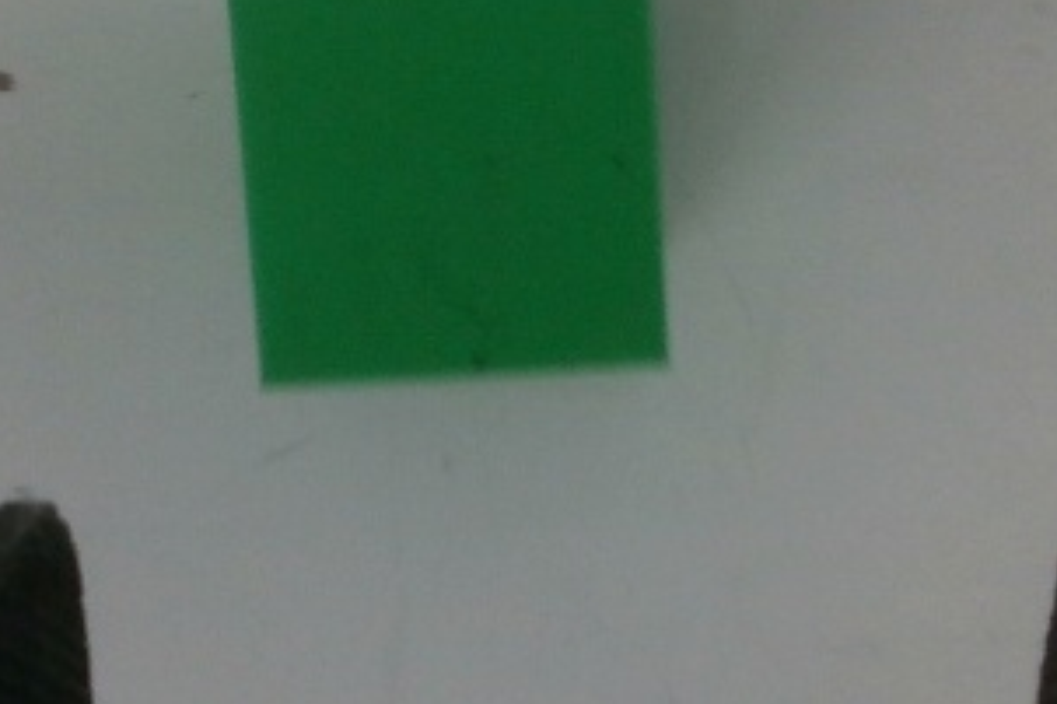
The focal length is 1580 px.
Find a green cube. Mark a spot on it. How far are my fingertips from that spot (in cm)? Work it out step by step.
Where the fingertips would meet: at (561, 636), depth ≈ 11.9 cm
Green cube: at (446, 78), depth ≈ 18.2 cm
Ahead = object depth - fingertip depth = 18.2 - 11.9 = 6.3 cm
Right of the fingertips ≈ -1.0 cm
Down from the fingertips ≈ -4.7 cm
Straight-line distance = √(ahead² + right² + down²) = √(6.3² + (-1.0)² + (-4.7)²) = 7.9 cm
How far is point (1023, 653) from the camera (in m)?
0.25
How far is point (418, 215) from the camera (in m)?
0.18
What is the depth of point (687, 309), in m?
0.24
